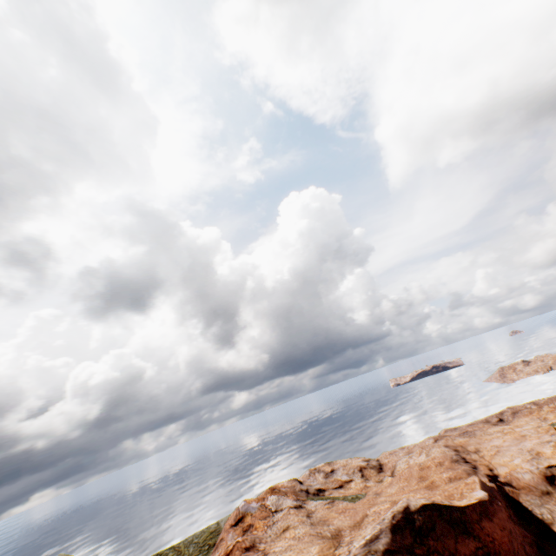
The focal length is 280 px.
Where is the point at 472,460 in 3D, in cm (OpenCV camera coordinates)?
(2274, 2142, 3256)

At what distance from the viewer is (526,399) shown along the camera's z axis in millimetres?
78250

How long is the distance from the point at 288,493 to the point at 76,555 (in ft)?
315

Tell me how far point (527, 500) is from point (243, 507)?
24.5 meters

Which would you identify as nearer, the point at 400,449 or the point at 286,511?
the point at 286,511

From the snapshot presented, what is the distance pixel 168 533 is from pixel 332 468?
63447mm

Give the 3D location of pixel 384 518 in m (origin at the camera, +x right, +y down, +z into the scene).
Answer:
(5.84, 13.18, 15.26)

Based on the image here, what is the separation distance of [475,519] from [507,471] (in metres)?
19.1

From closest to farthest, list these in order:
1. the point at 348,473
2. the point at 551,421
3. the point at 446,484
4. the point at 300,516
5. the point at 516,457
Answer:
the point at 300,516 → the point at 446,484 → the point at 516,457 → the point at 348,473 → the point at 551,421

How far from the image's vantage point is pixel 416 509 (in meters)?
15.4

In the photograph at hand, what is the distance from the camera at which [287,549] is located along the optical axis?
16.2 metres

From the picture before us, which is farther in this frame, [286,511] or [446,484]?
[446,484]

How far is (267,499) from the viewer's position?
2394 centimetres

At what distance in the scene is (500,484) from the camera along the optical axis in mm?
26094

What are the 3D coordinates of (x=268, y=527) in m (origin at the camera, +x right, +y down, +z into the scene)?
(-0.72, 18.10, 20.14)

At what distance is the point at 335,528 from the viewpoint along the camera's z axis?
19.2 metres

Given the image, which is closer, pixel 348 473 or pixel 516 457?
pixel 516 457

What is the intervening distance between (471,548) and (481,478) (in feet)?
49.6

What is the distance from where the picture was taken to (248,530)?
69.2 ft

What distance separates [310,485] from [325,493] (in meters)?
2.00

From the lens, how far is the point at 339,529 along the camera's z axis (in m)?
19.1

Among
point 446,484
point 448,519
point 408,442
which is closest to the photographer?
point 448,519

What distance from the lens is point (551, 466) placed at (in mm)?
28328
